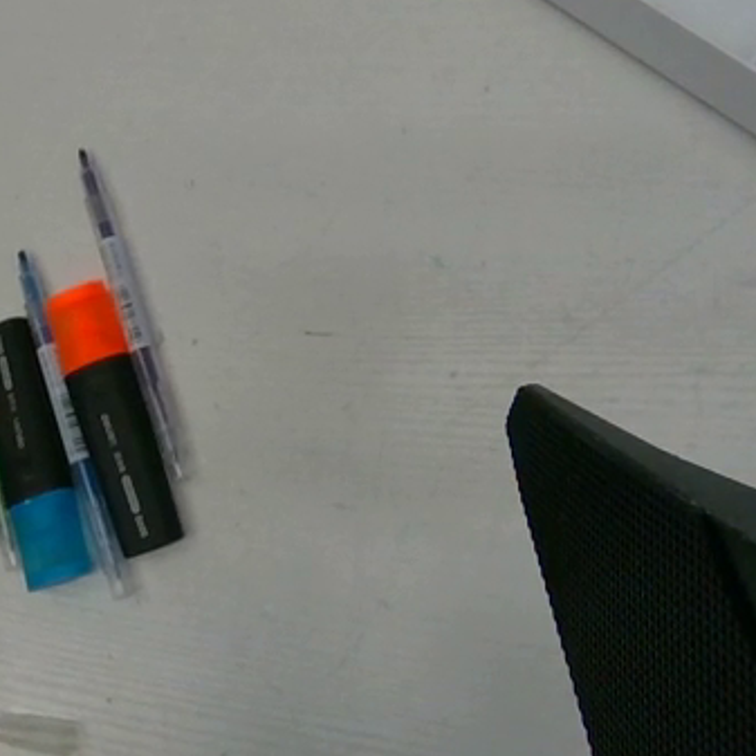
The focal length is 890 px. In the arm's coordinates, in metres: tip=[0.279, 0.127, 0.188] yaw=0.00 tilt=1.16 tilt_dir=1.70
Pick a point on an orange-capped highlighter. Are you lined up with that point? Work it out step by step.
Orange-capped highlighter: pixel (102, 382)
Spot straight below the gripper: (389, 461)
Error right in the picture ≈ -0.105 m
Error up in the picture ≈ 0.030 m
Picture right, in the arm's axes = (cos(yaw), sin(yaw)) = (cos(0.00), sin(0.00)) = (1.000, 0.000)
Picture up, in the arm's axes = (-sin(yaw), cos(yaw)) = (0.000, 1.000)
Move = error right × picture right + error up × picture up = -0.105 × (1.000, 0.000) + 0.030 × (0.000, 1.000) = (-0.105, 0.030) m
Target = tip + move = (0.279, 0.127) + (-0.105, 0.030) = (0.174, 0.157) m
Distance to move = √((-0.105)² + 0.030²) = 0.109 m
Lined up (within 0.02 m)? 0.109 ≥ 0.02, so no
